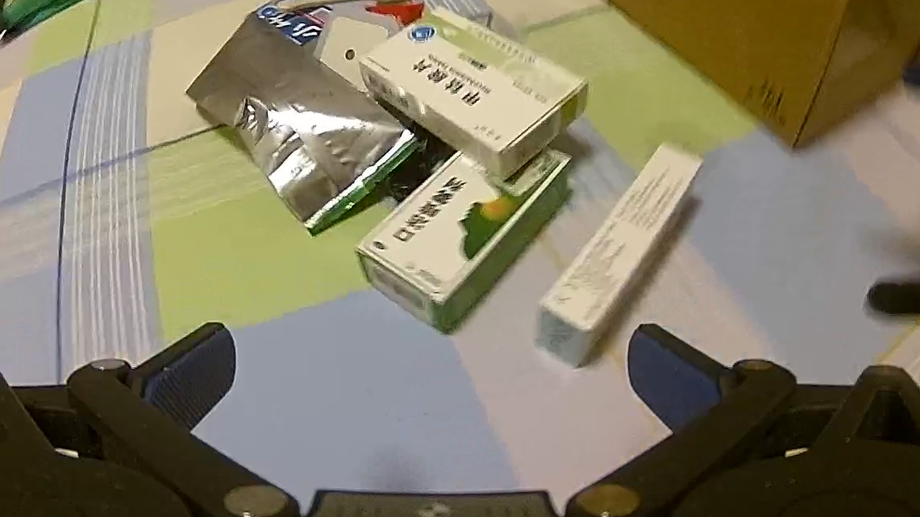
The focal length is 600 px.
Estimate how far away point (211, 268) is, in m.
0.349
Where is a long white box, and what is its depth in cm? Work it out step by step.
Position in the image: (618, 253)
Edge pixels: (592, 235), (646, 269)
Span in pixels = sqrt((646 - 592)**2 + (269 - 235)**2) = 64 px
True span ~ 3.1 cm
Distance = focal length * true span / span in pixels = 600 * 3.1 / 64 = 29.1 cm
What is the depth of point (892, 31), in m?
0.324
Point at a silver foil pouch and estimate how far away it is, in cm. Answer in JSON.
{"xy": [301, 120], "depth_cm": 36.8}
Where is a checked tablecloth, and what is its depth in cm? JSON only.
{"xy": [116, 168], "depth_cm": 41.3}
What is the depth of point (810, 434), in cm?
7.6
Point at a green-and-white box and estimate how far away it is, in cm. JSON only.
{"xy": [461, 237], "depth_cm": 29.2}
